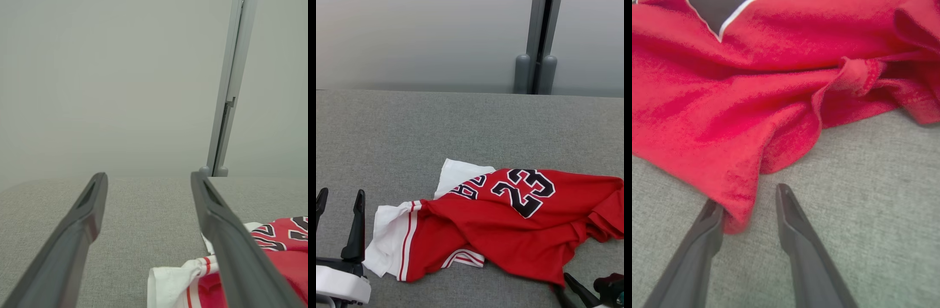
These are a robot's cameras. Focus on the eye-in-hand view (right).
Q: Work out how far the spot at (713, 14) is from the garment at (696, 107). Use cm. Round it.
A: 6
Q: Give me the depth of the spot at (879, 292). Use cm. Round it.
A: 8
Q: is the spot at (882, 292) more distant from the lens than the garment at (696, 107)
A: Nope
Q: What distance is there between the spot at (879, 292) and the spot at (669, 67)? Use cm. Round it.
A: 16
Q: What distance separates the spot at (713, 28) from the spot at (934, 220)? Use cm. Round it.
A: 16
